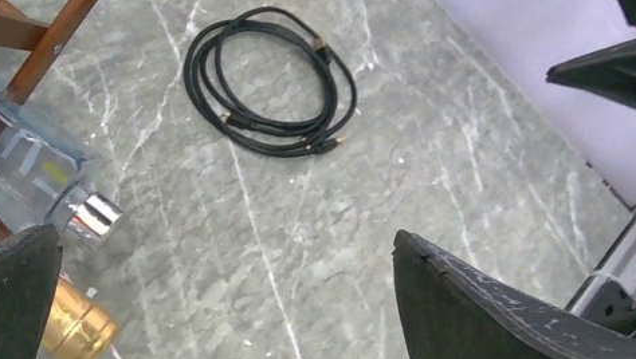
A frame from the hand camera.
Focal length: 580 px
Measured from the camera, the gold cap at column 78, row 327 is 23.5 centimeters away.
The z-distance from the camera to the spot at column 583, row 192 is 71.8 centimeters.
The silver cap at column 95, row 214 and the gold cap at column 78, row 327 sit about 10.6 centimeters from each other.
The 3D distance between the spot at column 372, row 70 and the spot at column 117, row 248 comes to 36.0 centimeters.
